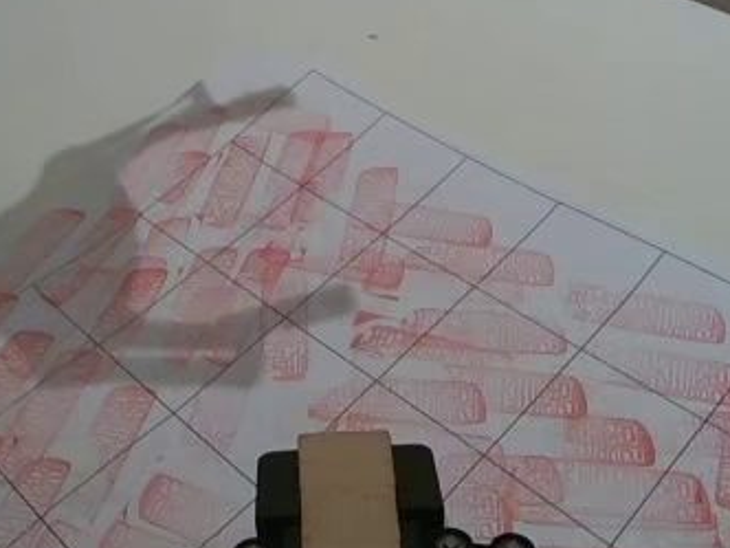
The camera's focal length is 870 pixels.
Q: what is distance between pixel 60,69 and pixel 634,93
1: 47 cm
2: 21 cm
A: 2
Q: what is distance between pixel 122,148 and pixel 498,331
1: 26 cm
2: 15 cm
A: 2
Q: what is distance between pixel 539,111 and pixel 559,311
1: 14 cm
2: 4 cm
3: 2 cm
4: 8 cm
A: 4
